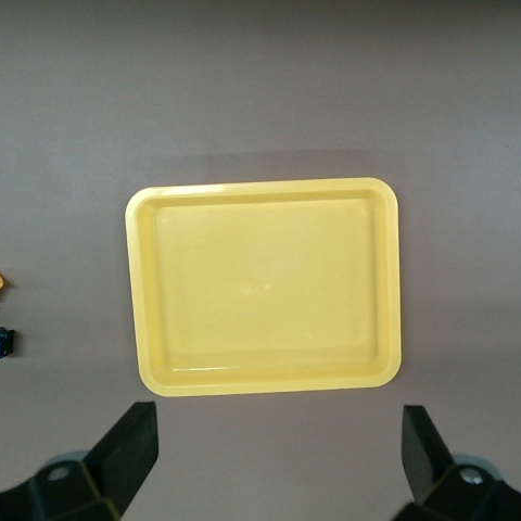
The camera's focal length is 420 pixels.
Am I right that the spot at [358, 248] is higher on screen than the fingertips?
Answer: Yes.
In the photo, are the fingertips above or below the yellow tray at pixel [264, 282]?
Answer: Below.
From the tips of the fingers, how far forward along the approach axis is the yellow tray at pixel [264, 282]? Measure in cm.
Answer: 38.4 centimeters.
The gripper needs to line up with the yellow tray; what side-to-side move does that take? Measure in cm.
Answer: Left: 4.8 centimeters.
